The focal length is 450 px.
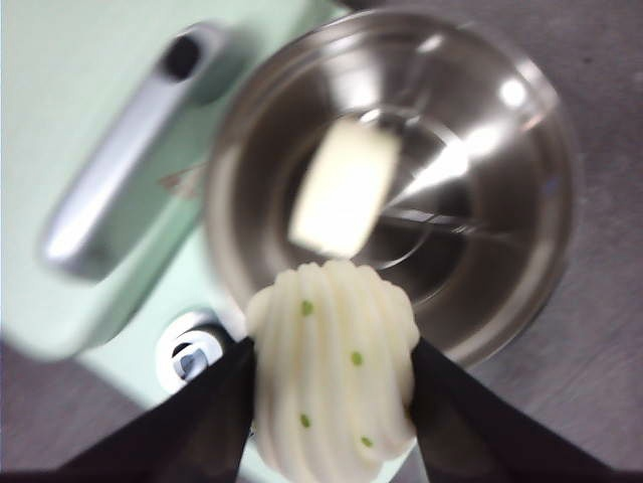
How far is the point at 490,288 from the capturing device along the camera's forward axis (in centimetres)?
20.6

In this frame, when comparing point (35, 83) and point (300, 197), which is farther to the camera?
point (35, 83)

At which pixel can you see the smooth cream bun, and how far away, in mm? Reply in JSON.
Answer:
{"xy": [345, 188], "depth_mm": 206}

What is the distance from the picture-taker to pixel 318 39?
7.21 inches

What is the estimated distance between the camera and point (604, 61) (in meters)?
0.325

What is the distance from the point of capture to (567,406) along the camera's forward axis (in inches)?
12.57

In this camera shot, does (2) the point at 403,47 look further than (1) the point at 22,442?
No

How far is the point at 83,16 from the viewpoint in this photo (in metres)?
0.242

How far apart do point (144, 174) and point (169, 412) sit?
0.161 meters

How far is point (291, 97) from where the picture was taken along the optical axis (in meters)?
0.192

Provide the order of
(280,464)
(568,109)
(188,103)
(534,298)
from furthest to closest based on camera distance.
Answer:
(568,109)
(188,103)
(534,298)
(280,464)

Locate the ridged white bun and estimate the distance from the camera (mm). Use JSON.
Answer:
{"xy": [334, 369], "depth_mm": 101}

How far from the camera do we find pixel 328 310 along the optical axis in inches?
4.27

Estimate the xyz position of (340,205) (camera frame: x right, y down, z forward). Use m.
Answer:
(0.005, -0.016, 0.210)

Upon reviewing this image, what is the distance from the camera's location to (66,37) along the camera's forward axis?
24.2 cm

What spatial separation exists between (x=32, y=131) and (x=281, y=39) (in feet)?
0.461

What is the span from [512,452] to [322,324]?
4.9cm

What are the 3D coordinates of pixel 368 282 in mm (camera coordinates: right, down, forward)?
(10, 11, 116)

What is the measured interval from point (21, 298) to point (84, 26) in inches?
5.85
